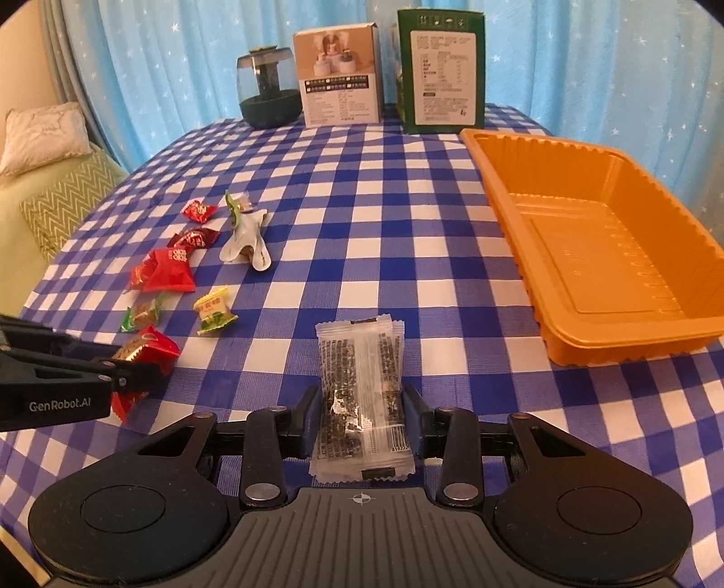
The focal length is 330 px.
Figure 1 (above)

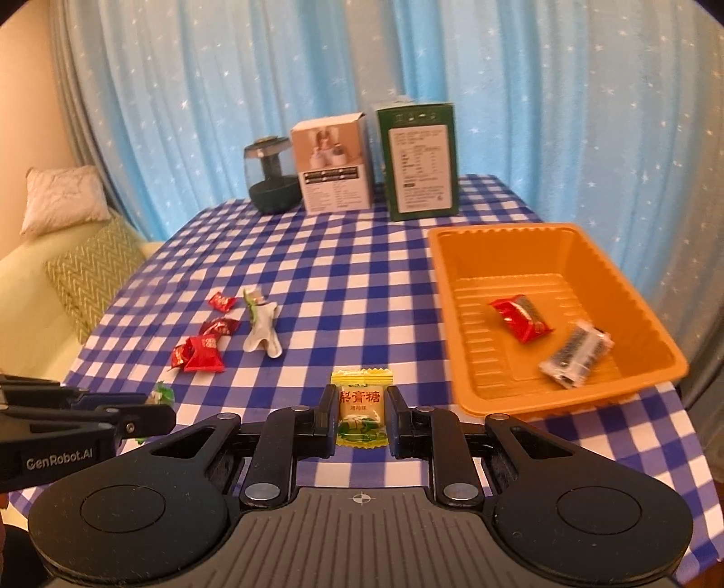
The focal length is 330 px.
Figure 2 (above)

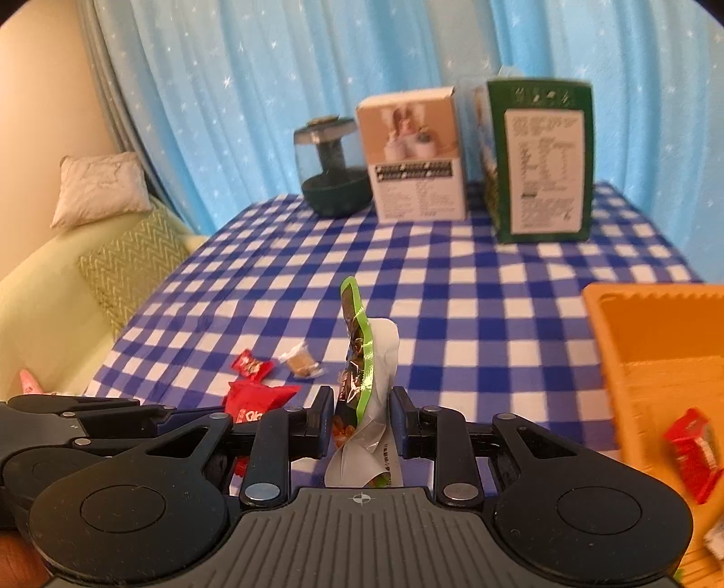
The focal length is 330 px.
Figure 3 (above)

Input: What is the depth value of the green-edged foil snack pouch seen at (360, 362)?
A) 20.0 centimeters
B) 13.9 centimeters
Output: B
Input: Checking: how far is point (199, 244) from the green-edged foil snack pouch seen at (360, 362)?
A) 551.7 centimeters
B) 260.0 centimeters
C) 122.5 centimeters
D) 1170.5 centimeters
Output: C
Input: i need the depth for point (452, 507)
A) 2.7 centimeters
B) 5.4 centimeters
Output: B
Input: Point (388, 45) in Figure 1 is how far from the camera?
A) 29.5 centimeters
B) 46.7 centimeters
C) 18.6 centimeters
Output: B
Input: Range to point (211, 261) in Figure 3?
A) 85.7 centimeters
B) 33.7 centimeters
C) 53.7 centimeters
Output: C
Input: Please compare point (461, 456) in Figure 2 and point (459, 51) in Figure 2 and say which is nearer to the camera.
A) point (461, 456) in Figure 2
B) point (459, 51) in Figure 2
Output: A
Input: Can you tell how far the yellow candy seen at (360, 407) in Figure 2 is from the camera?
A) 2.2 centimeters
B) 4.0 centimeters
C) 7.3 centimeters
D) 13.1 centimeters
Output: D
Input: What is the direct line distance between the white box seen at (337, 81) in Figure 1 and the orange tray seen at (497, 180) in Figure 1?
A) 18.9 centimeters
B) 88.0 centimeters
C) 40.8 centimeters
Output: C
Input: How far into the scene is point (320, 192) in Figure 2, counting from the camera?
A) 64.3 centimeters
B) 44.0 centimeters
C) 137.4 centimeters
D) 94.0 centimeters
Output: A
